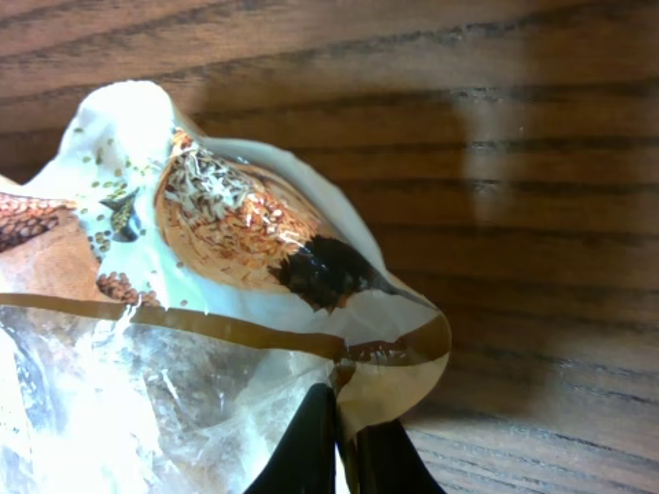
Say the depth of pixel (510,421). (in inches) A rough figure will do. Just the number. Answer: 3
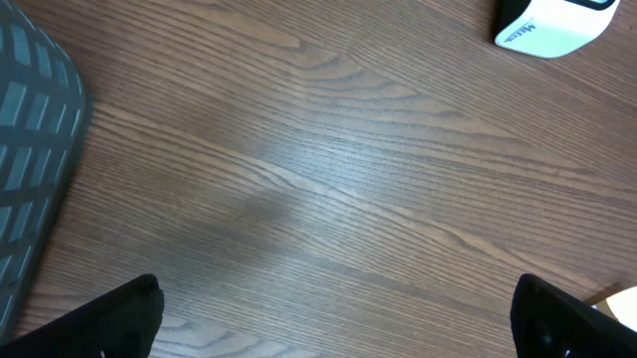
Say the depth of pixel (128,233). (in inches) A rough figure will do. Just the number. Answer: 11
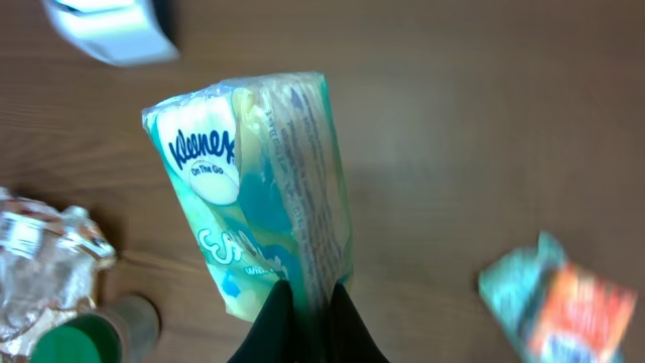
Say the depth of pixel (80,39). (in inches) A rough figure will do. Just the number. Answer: 12
